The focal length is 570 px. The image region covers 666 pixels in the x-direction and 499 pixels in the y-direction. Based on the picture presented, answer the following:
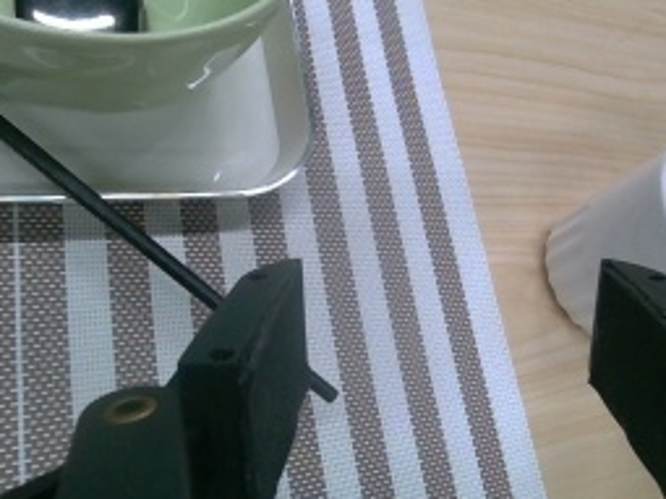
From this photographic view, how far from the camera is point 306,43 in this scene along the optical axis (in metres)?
0.236

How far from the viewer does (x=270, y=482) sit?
8.0 centimetres

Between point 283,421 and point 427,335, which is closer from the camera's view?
point 283,421

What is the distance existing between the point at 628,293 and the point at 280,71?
6.38 inches

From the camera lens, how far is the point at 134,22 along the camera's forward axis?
17.7cm

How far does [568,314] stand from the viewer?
0.227 metres

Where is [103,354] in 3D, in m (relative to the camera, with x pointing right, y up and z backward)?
(-0.066, -0.031, -0.172)

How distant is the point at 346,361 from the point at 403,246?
5.1 centimetres

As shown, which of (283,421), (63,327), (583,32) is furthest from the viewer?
(583,32)

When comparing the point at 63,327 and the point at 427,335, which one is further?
the point at 427,335

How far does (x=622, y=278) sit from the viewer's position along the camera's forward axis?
0.297 ft

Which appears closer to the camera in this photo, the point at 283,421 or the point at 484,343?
the point at 283,421

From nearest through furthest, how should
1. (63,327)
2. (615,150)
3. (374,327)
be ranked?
(63,327), (374,327), (615,150)

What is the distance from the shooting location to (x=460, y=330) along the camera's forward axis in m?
0.213

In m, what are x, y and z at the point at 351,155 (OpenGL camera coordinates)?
(0.008, 0.037, -0.224)

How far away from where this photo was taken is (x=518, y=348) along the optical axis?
21.8cm

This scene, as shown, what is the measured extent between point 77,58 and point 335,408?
0.406ft

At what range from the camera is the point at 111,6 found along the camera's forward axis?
175mm

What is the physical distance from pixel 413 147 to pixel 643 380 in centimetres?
16.6

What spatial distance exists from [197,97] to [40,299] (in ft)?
0.277

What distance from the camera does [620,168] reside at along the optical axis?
0.908ft

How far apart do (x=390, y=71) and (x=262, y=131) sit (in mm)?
71

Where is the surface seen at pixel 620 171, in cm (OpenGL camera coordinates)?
(14.7, 4.0, -27.6)
